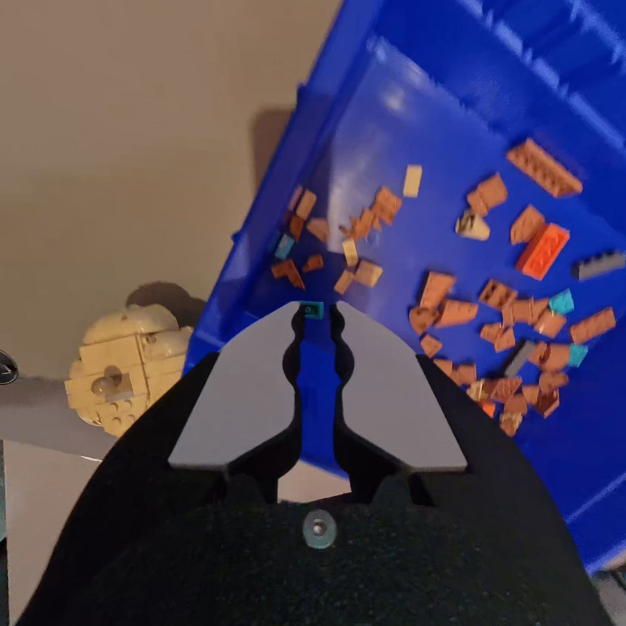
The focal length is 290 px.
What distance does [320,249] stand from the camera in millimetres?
208

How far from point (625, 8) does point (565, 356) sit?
212mm

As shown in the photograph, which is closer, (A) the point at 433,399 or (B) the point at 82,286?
(A) the point at 433,399

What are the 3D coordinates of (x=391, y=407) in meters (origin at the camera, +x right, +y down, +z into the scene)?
(0.021, 0.025, 0.075)

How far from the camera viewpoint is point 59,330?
22.5cm

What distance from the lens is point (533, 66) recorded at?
135 mm

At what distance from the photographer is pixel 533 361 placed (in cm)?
23.6

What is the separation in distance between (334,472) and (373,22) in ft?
0.689

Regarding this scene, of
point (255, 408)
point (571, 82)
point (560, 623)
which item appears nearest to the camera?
point (560, 623)

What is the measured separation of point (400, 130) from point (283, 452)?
196 mm

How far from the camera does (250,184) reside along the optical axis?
7.70 inches

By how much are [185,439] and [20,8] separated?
0.804 feet

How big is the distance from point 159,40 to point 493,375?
32.1 cm

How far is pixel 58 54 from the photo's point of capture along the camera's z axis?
0.171 metres

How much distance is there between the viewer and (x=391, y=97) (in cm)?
18.0

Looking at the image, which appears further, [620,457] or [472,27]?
[620,457]

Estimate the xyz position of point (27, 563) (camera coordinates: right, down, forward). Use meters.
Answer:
(-0.427, 0.374, 0.427)

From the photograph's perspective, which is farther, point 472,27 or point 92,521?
point 472,27

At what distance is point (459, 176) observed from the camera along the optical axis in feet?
0.636

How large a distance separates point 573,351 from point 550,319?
4.2cm

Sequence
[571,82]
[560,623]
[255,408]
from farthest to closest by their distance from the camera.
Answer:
[571,82]
[255,408]
[560,623]

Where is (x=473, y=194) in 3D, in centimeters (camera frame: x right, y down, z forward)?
(10.3, -7.6, 19.0)

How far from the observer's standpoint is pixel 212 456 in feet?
0.208
